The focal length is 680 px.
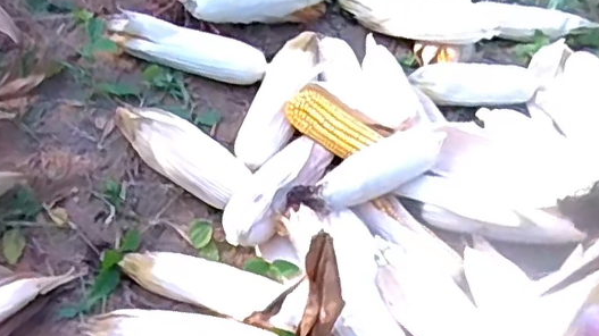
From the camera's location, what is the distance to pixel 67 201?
0.836 m

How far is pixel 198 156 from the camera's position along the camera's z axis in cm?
83.4

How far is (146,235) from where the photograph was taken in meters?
0.819

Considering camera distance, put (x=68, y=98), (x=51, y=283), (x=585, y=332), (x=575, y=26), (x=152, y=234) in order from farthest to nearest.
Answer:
(x=575, y=26)
(x=68, y=98)
(x=152, y=234)
(x=51, y=283)
(x=585, y=332)

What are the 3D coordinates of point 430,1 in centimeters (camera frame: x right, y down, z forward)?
(20.6, -26.2, 107.5)

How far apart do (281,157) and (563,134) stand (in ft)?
1.438

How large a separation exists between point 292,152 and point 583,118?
0.444 metres

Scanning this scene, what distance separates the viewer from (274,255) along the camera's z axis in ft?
2.517

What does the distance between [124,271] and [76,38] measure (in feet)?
1.306

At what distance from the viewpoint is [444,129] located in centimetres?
85.3

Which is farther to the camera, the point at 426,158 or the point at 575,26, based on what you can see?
the point at 575,26

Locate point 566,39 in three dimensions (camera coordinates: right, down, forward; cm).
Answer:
(40.9, -19.7, 104.5)

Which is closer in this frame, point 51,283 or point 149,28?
point 51,283

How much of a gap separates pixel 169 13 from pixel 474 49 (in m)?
0.462

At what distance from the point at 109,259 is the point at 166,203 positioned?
10.5 cm

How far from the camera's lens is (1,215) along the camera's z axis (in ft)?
2.679

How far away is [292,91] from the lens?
2.933 ft

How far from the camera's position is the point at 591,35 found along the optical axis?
1.072 metres

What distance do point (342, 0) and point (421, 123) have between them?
11.19 inches

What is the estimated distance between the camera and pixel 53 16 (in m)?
1.040

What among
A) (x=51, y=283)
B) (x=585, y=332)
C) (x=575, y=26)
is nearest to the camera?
(x=585, y=332)

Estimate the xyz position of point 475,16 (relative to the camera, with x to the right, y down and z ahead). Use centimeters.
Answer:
(27.6, -23.8, 107.0)

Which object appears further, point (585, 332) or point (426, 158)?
point (426, 158)
